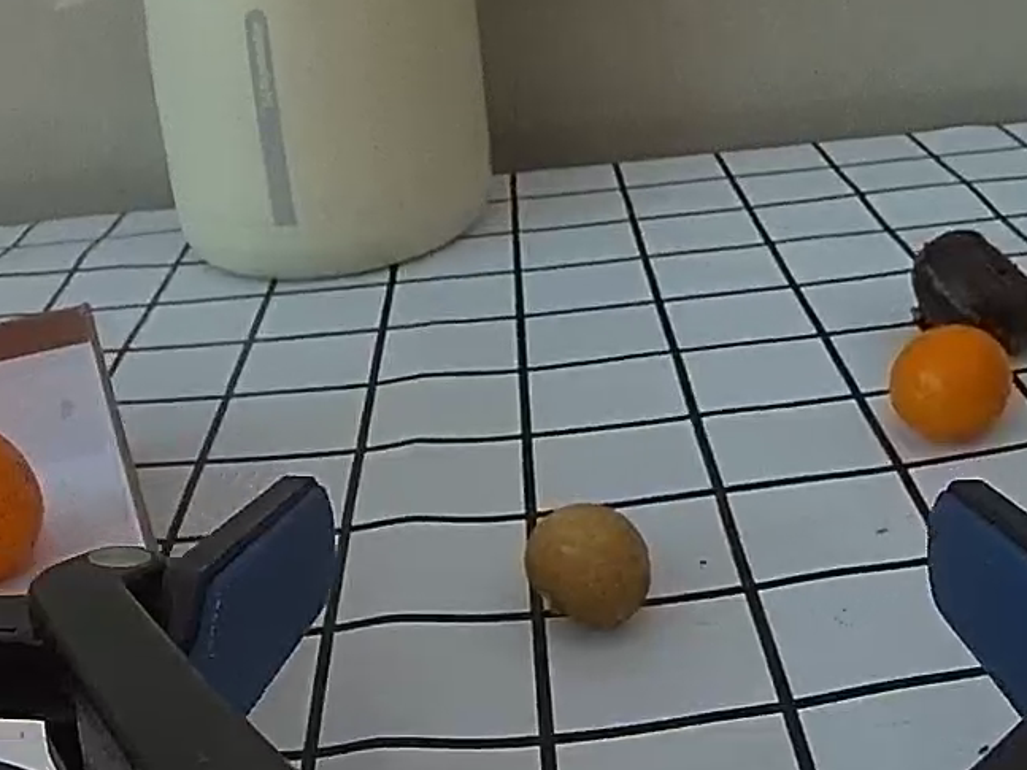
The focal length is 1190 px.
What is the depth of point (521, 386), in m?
0.353
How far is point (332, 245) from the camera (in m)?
0.432
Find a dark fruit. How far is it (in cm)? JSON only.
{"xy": [964, 280], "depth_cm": 33.9}
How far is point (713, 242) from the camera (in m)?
0.451
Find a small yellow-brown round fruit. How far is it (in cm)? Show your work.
Location: (584, 553)
Endpoints: (526, 565), (650, 565)
Apparent size = 650 - 526 = 124 px
Physical size: about 2.6 cm
Distance from the camera = focal length * physical size / apparent size = 1190 * 2.6 / 124 = 25.0 cm
